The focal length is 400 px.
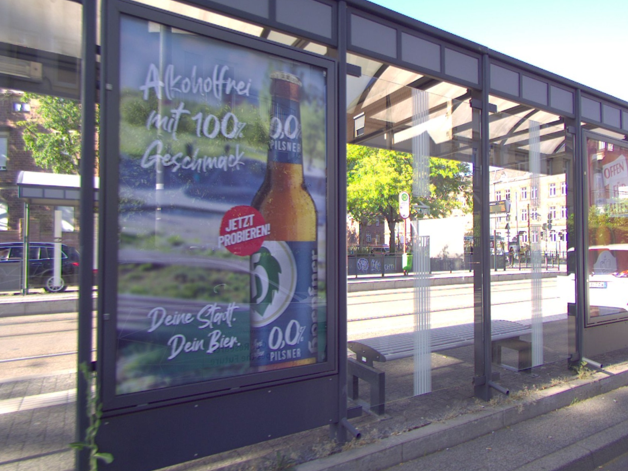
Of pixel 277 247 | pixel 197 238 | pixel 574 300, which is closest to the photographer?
pixel 197 238

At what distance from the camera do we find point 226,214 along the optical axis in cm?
215

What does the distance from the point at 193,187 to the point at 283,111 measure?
678 millimetres

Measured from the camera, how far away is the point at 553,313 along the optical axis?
663 cm

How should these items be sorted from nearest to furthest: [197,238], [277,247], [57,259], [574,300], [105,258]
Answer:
1. [105,258]
2. [197,238]
3. [277,247]
4. [574,300]
5. [57,259]

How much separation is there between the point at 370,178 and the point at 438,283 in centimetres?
1519

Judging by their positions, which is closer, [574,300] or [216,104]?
[216,104]

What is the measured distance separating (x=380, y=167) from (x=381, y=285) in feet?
58.2

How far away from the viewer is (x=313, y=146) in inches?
93.7

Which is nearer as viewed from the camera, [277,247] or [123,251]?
[123,251]

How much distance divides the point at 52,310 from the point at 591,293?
34.2 feet

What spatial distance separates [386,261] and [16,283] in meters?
13.1

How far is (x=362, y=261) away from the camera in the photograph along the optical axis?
16687 millimetres

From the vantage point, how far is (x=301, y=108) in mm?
2360

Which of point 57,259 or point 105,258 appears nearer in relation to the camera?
point 105,258

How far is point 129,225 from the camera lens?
190cm

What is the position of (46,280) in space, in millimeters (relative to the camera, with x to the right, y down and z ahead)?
(-8713, 1418, 12893)

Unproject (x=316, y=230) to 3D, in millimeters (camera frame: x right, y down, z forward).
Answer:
(13, -27, 2377)

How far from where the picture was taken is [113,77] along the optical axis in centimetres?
187

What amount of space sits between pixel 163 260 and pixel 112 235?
0.26 meters

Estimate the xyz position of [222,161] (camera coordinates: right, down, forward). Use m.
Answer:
(-0.49, -0.39, 2.14)

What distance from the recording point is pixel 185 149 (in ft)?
6.68

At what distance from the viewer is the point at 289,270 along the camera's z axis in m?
2.30
